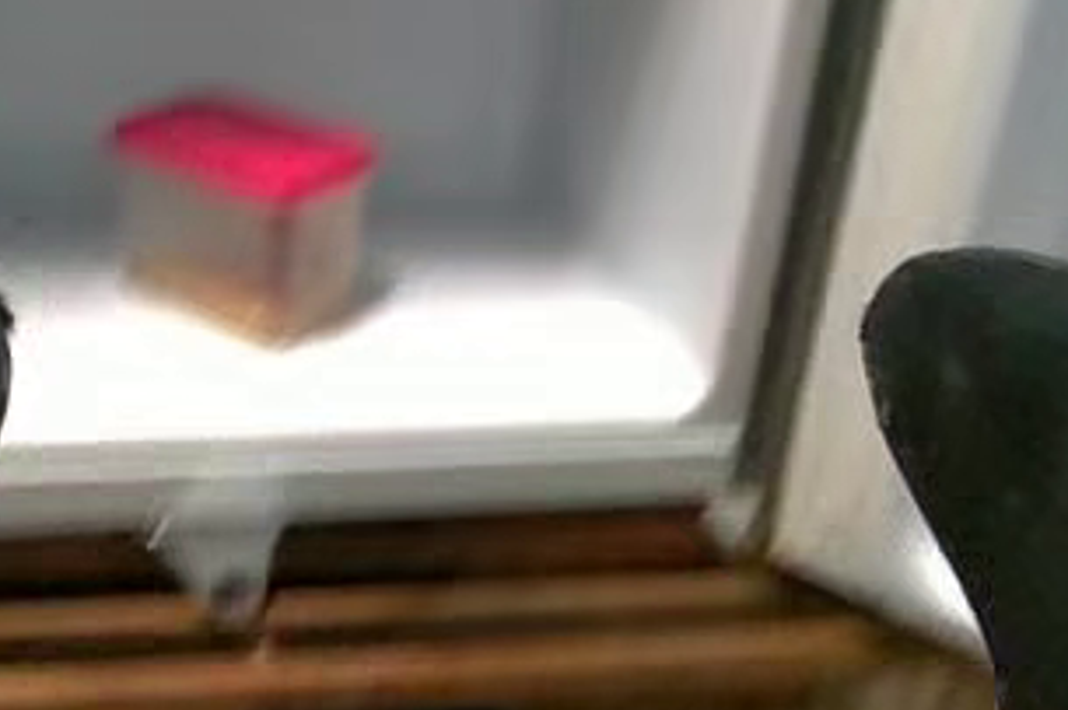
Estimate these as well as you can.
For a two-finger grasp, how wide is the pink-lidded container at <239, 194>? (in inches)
Close to 3.4 in.
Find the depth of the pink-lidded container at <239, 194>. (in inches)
Around 19.5 in.
